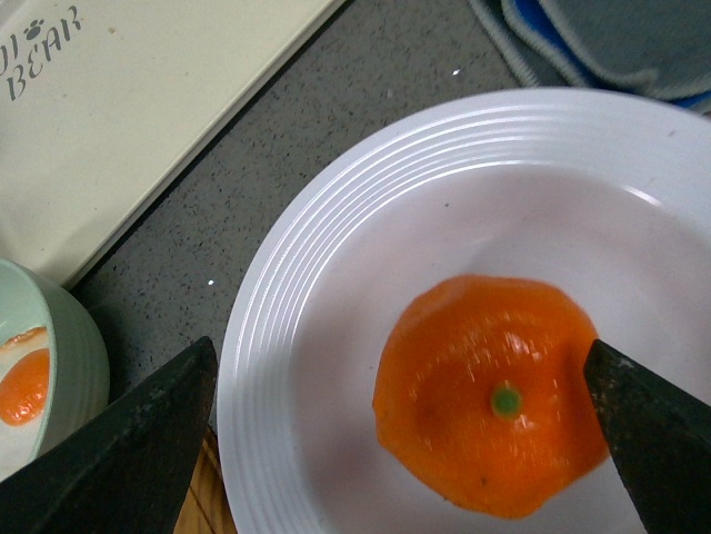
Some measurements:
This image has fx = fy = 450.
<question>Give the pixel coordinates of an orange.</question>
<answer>(488,394)</answer>
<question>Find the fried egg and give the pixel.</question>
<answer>(22,385)</answer>
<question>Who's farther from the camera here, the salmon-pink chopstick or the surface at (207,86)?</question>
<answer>not found</answer>
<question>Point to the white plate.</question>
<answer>(279,335)</answer>
